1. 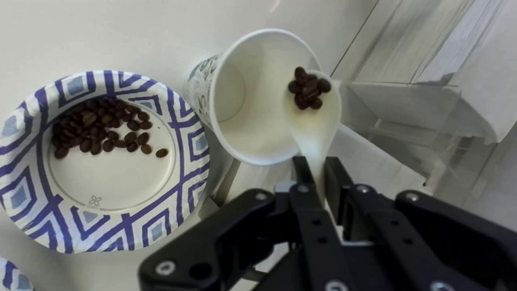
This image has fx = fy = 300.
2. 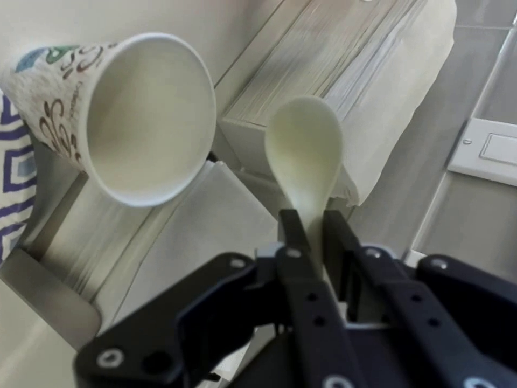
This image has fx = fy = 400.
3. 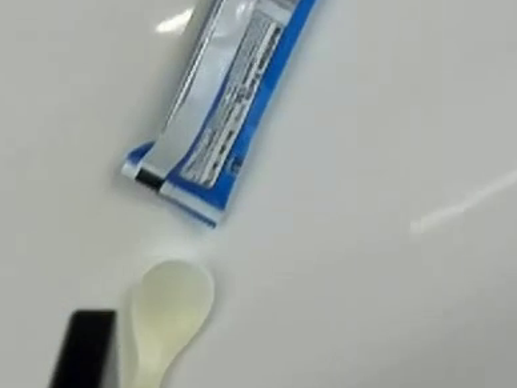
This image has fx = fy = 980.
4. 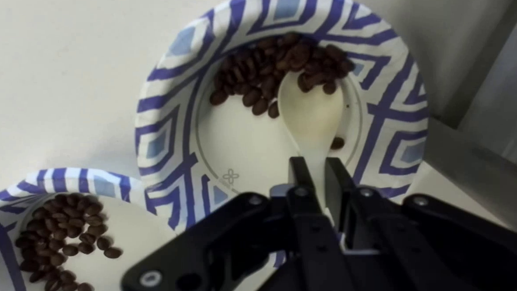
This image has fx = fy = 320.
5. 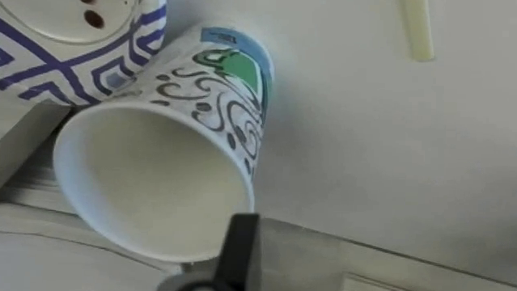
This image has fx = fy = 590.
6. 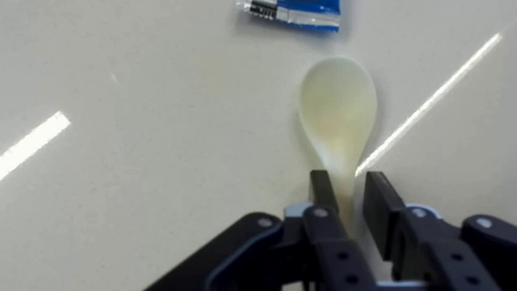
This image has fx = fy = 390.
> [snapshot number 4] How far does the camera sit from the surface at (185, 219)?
That's 6.7 inches.
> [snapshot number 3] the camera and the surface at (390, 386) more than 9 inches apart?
yes
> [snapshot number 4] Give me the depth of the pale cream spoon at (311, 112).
About 7.1 inches from the camera.
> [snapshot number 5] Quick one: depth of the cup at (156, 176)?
The depth is 12.3 inches.
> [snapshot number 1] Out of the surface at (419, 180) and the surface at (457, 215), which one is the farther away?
The surface at (419, 180) is deeper.
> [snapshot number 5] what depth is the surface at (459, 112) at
I'd estimate 13.0 inches.
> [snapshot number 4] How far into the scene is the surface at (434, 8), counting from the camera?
It's roughly 7.1 inches from the lens.
